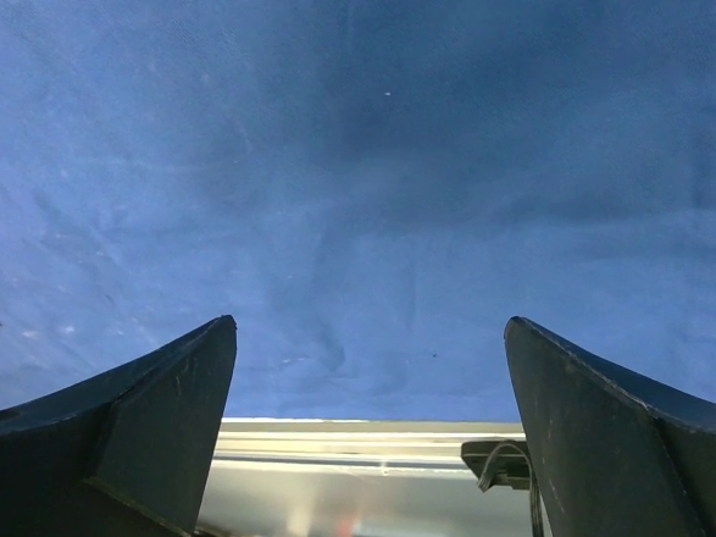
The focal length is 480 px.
(1) If I'm looking through this camera, how far away is the point at [271, 90]?
[A] 13.3cm
[B] 8.5cm
Solution: A
(2) Please tell me the depth of the point at [227, 347] as seen from the camera.
[A] 45.7cm
[B] 14.2cm
[C] 25.5cm
Solution: B
(3) As seen in the photo, which lies farther from the camera: the point at [406, 203] or the point at [382, 410]?
[A] the point at [382, 410]
[B] the point at [406, 203]
Solution: A
(4) What is the depth value of the point at [339, 220]?
[A] 75.0cm
[B] 27.9cm
[C] 17.0cm
[D] 45.8cm
Solution: C
(5) Tell me how far into the scene the point at [664, 110] sits, measured from the camera.
[A] 6.7cm
[B] 3.9cm
[C] 11.7cm
Solution: C
(6) depth of the point at [694, 349]
[A] 11.6cm
[B] 18.9cm
Solution: B
(7) Please give distance of the point at [664, 110] from the point at [271, 90].
[A] 4.0cm
[B] 6.4cm
[C] 16.5cm
[D] 10.3cm
Solution: D
(8) I want to know how far the point at [382, 410] is from the point at [694, 349].
[A] 37.3cm
[B] 17.9cm
Solution: B
